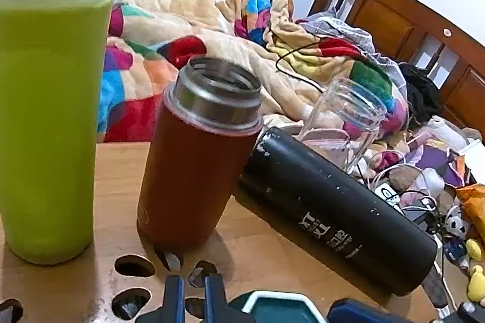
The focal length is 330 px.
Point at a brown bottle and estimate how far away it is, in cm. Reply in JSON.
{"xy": [206, 126], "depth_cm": 16.5}
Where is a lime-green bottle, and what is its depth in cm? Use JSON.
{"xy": [41, 17], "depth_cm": 9.9}
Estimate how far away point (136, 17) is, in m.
0.657
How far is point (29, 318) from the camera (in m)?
0.175
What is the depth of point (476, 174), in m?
0.740
